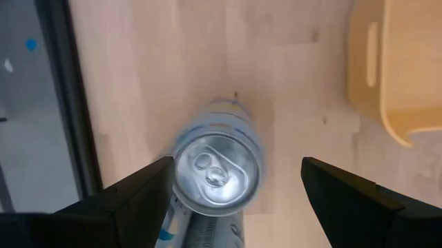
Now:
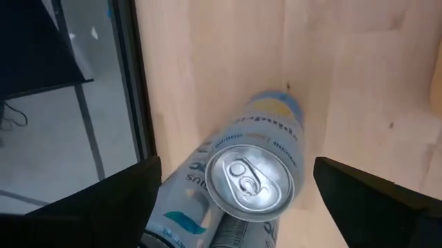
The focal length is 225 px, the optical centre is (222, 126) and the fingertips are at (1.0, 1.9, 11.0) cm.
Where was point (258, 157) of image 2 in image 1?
[222, 144]
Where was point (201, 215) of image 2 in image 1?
[167, 221]
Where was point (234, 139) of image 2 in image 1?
[196, 131]
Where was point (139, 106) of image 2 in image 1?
[81, 133]
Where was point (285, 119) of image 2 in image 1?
[240, 113]
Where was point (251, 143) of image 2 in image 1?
[214, 131]
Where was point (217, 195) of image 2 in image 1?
[183, 195]
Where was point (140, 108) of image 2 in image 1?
[82, 135]
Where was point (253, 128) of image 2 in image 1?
[213, 119]
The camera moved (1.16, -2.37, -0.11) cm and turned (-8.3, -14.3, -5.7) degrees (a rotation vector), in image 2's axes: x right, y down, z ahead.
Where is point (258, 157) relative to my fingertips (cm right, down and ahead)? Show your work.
In image 1: (222, 144)
Lens distortion: small
Without the rotation = (222, 144) rotated by (8.3, 14.3, 5.7) degrees = (279, 114)
Shift in y = 114 - 157 = -43 px
Pixels from centre = 114 - 126 = -12 px
Depth = (focal length * move down - pixels from centre * move ahead) / shift = (225 * (-2.37) - (-12) * (-0.11)) / (-43) = (-533.25 - 1.32) / (-43) = -534.57 / (-43) = 12.4 cm
Right of the camera = (x - centre x) * depth / focal length = (258 - 222) * 12.4 / 225 = 2.0 cm
Down from the camera = (y - centre y) * depth / focal length = (157 - 126) * 12.4 / 225 = 1.7 cm
Offset = (right, down, depth) - fingertips = (2.0, 1.7, 12.4) - (1.0, 1.9, 11.0) = (1.0, -0.2, 1.4) cm
Between the fingers? maybe
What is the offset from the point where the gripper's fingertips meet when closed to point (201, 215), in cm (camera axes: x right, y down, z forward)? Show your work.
In image 1: (167, 221)
Lens distortion: small
Without the rotation = (167, 221) rotated by (8.3, 14.3, 5.7) degrees = (219, 179)
Shift in y = 179 - 215 = -36 px
Pixels from centre = 179 - 126 = 53 px
Depth = (focal length * move down - pixels from centre * move ahead) / shift = (225 * (-2.37) - 53 * (-0.11)) / (-36) = (-533.25 - (-5.83)) / (-36) = -527.42 / (-36) = 14.7 cm
Right of the camera = (x - centre x) * depth / focal length = (201 - 222) * 14.7 / 225 = -1.4 cm
Down from the camera = (y - centre y) * depth / focal length = (215 - 126) * 14.7 / 225 = 5.8 cm
Offset = (right, down, depth) - fingertips = (-1.4, 5.8, 14.7) - (1.0, 1.9, 11.0) = (-2.4, 3.9, 3.7) cm
Between the fingers? no
